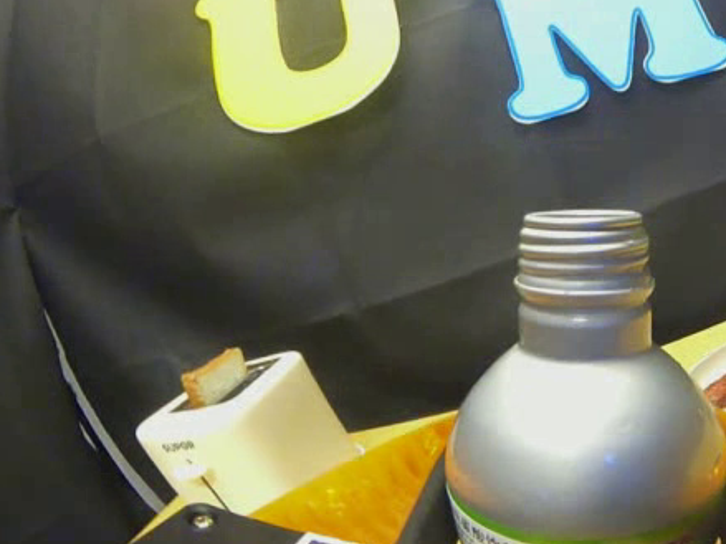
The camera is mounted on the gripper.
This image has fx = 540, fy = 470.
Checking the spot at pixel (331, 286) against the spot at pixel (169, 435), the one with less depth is the spot at pixel (169, 435).
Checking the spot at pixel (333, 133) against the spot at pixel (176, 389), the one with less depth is the spot at pixel (333, 133).
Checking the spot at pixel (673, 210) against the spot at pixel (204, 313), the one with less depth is the spot at pixel (673, 210).
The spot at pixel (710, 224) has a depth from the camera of 55.7 centimetres.
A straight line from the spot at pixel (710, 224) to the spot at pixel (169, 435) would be 63.8 centimetres long.
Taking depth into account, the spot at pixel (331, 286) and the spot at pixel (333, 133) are 21.4 centimetres apart.
